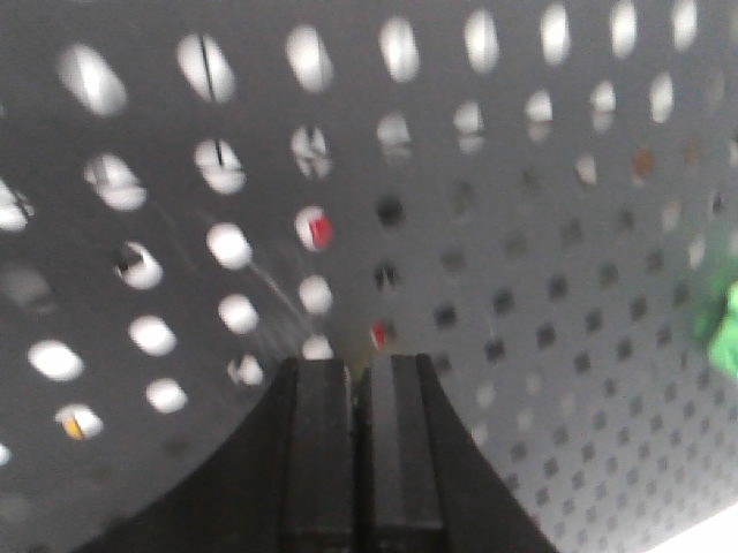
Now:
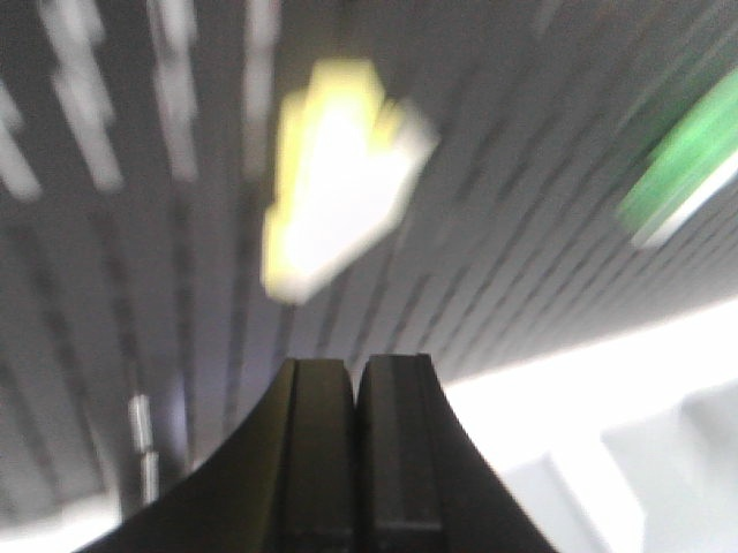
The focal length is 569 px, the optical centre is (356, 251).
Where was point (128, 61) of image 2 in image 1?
[193, 309]
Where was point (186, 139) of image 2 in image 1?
[256, 367]
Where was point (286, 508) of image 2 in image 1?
on the gripper
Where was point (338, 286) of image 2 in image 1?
hidden
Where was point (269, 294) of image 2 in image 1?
hidden
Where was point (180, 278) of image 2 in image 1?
hidden
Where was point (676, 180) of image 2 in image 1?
out of view
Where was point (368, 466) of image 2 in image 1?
on the gripper
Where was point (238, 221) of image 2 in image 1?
hidden
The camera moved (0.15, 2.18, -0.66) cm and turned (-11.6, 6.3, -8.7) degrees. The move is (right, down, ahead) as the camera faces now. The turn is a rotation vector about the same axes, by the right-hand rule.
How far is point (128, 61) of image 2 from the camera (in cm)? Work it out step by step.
Same point in image 1: (193, 309)
Lens distortion: small
Corrected for the turn = (193, 309) rotated by (11.6, -6.3, 8.7) degrees = (124, 162)
Shift in y = 162 − 61 = 101 px
Pixels from centre = 162 − 251 = -89 px
Depth = (focal length × move down − pixels from centre × move ahead) ÷ shift = (569 × 2.18 − (-89) × (-0.66)) ÷ 101 = (1240.42 − 58.74) ÷ 101 = 1181.68 ÷ 101 = 11.7 cm
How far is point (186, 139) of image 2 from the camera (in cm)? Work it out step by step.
Same point in image 1: (256, 367)
Lens distortion: small
Corrected for the turn = (256, 367) rotated by (11.6, -6.3, 8.7) degrees = (184, 231)
Shift in y = 231 − 139 = 92 px
Pixels from centre = 231 − 251 = -20 px
Depth = (focal length × move down − pixels from centre × move ahead) ÷ shift = (569 × 2.18 − (-20) × (-0.66)) ÷ 92 = (1240.42 − 13.2) ÷ 92 = 1227.22 ÷ 92 = 13.3 cm
